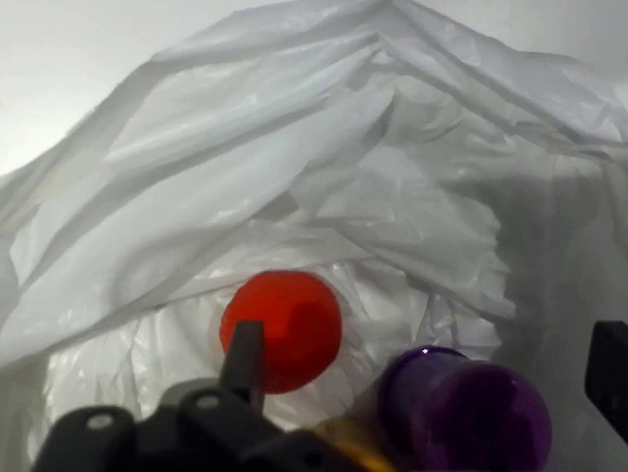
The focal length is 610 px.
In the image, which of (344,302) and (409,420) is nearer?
(409,420)

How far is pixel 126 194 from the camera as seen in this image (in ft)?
0.65

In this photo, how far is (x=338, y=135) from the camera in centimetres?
19.7

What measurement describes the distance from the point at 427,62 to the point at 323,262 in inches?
3.20

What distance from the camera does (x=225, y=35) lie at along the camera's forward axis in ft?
0.59

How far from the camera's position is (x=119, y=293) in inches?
7.71

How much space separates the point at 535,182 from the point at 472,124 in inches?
1.38

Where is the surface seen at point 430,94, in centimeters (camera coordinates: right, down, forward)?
(3.8, -4.6, 20.0)

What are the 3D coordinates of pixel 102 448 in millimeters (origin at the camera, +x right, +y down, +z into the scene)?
(-35, 35, 98)

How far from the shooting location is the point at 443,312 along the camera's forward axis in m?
0.24

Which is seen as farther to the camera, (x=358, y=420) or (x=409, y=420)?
(x=358, y=420)

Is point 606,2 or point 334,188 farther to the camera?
point 606,2

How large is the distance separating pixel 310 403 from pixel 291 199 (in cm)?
8.9

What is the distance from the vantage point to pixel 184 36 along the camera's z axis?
0.24 metres

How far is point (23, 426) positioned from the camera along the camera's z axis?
0.23 meters

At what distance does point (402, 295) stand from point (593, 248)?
0.238ft

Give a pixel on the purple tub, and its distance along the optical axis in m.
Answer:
[485, 420], 0.191 m

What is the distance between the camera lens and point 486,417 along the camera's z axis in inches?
7.54
